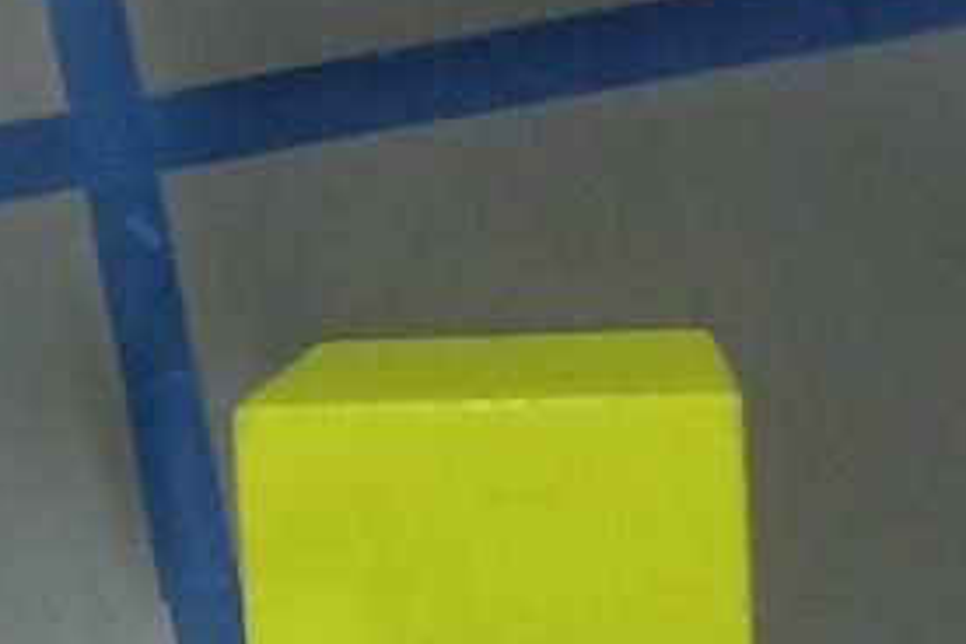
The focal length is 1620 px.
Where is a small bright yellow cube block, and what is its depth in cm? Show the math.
Location: (491, 530)
Opposite edges: (249, 634), (749, 618)
Apparent span = √((749 − 249)² + (634 − 618)²) = 500 px
True span ≈ 4.9 cm
Distance from the camera = focal length × true span ÷ apparent span = 1620 × 4.9 ÷ 500 = 15.9 cm
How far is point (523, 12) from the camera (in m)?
0.199
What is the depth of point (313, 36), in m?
0.202
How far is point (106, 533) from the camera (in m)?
0.211
